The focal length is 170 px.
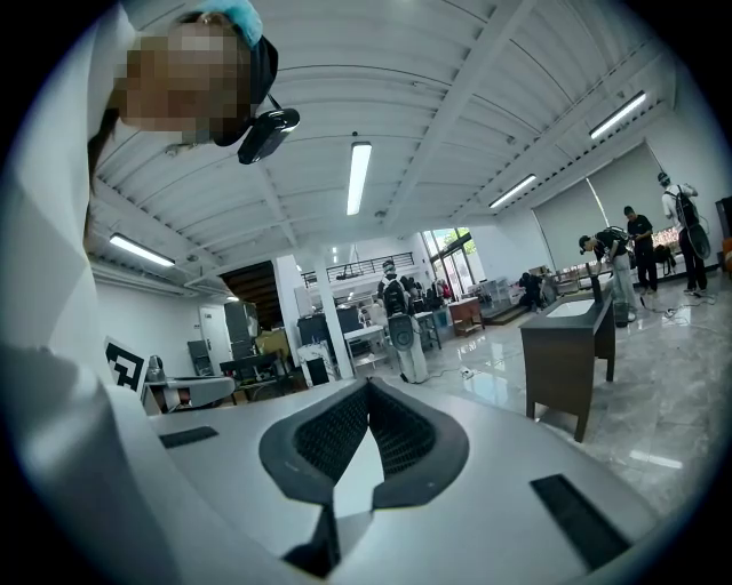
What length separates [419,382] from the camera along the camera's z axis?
6.965 feet

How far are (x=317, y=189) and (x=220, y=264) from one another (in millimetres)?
2549

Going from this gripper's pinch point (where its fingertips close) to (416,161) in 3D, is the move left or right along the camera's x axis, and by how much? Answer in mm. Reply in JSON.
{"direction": "right", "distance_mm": 595}

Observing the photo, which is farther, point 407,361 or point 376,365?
point 376,365

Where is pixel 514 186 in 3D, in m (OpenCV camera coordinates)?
(2.676, -2.000, 2.362)

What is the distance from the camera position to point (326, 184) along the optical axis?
6.834 feet

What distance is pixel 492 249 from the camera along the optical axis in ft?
14.286

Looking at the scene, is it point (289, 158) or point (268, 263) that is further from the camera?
point (268, 263)

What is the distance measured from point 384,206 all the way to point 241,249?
2933 millimetres

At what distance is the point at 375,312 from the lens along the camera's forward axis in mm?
4013

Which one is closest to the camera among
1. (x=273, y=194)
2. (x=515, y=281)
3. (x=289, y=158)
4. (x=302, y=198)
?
(x=289, y=158)

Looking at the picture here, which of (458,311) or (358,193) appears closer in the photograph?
(358,193)

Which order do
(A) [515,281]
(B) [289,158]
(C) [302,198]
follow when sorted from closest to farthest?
(B) [289,158]
(C) [302,198]
(A) [515,281]

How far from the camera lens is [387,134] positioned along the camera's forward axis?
1.488 metres

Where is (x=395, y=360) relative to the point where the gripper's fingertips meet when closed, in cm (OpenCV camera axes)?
(48.5, 131.0, 321.5)

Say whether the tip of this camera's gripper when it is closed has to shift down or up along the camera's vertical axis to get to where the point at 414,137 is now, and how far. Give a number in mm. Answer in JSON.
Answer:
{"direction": "up", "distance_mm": 1877}

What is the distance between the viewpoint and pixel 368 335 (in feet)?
10.110

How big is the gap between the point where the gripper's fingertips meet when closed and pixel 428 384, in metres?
2.323

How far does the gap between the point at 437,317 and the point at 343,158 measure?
145.24 inches

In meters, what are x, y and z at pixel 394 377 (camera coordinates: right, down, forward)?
(0.348, 1.309, 2.490)

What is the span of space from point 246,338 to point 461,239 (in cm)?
588.8

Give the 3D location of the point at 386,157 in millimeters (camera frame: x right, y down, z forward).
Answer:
(183, -1716, 1831)

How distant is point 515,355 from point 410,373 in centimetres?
146.6

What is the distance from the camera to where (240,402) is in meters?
2.470

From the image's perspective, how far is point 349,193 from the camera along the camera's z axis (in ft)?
6.410

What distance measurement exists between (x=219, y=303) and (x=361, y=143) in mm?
5901

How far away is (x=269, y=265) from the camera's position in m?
3.597
